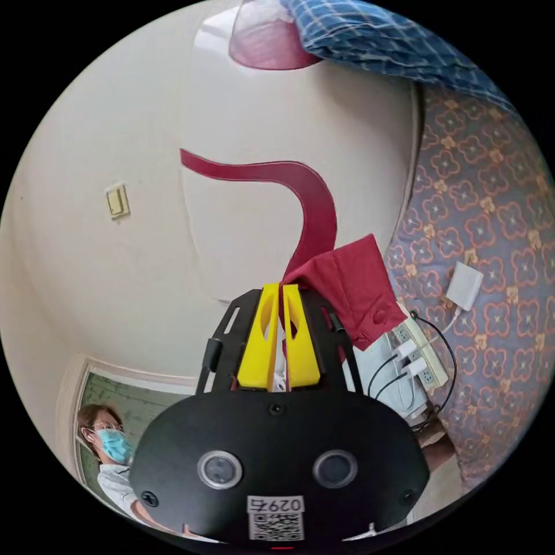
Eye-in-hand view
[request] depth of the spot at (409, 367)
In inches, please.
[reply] 13.4 in
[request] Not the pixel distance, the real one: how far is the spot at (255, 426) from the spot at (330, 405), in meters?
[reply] 0.026 m
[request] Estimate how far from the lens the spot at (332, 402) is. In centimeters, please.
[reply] 4.5 cm
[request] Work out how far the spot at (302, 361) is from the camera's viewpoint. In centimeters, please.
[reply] 6.6 cm
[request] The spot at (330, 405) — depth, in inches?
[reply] 1.7 in
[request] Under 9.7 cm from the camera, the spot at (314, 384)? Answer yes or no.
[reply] yes
